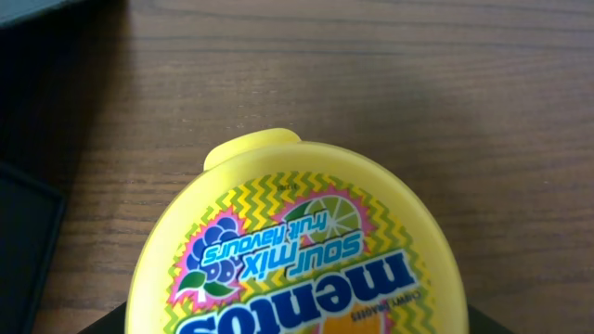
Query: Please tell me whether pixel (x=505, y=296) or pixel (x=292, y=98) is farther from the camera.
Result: Pixel (x=292, y=98)
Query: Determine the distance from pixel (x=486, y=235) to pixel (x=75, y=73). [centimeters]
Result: Approx. 24.3 centimeters
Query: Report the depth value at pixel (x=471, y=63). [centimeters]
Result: Approx. 18.0 centimeters
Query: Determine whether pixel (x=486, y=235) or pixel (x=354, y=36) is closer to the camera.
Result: Pixel (x=486, y=235)
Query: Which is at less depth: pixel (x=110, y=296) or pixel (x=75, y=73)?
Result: Pixel (x=110, y=296)
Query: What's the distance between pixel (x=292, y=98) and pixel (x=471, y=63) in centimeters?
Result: Approx. 11.1 centimeters
